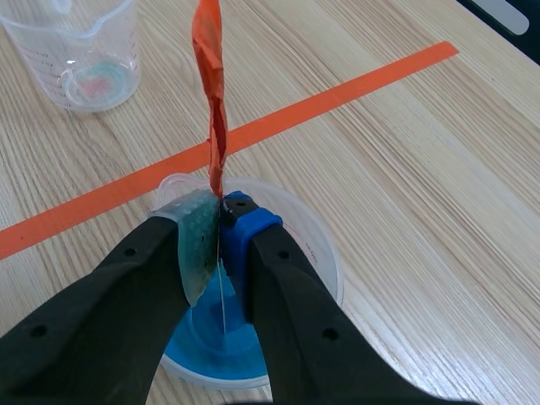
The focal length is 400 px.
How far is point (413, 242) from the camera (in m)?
0.28
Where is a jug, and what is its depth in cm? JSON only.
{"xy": [64, 8], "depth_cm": 29.8}
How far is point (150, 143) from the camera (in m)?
0.30
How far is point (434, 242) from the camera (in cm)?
28.4
